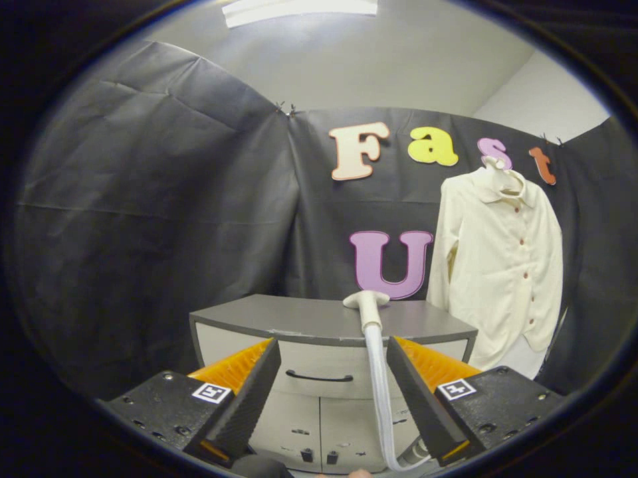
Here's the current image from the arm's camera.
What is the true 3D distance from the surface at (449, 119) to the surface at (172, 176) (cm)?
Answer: approx. 125.8cm
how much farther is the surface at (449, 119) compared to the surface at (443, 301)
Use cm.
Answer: approx. 40.1cm
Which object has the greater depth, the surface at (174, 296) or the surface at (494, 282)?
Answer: the surface at (174, 296)
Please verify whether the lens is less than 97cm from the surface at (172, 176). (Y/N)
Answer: Y
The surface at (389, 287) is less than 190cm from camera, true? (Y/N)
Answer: Y
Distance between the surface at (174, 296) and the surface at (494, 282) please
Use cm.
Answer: approx. 79.3cm
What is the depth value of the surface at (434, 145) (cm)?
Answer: approx. 82.2cm
